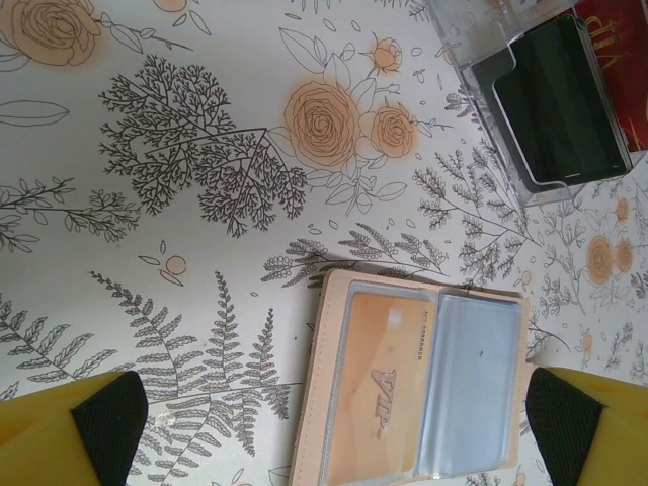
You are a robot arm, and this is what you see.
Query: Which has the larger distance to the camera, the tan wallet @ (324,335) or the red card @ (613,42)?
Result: The red card, I'd say.
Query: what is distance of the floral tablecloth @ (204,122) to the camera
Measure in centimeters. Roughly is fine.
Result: I'd estimate 16 centimeters.
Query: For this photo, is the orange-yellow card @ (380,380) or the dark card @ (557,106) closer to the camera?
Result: Should be the orange-yellow card.
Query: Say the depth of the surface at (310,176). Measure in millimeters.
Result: It's about 180 millimeters away.
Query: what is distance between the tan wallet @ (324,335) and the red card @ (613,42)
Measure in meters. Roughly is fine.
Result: Approximately 0.21 meters.
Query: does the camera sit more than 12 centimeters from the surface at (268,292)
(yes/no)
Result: Yes
